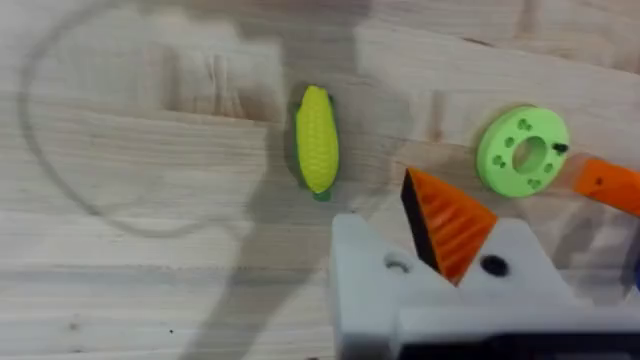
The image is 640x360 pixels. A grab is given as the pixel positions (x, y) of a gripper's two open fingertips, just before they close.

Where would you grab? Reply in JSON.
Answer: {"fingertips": [[284, 139], [345, 136]]}

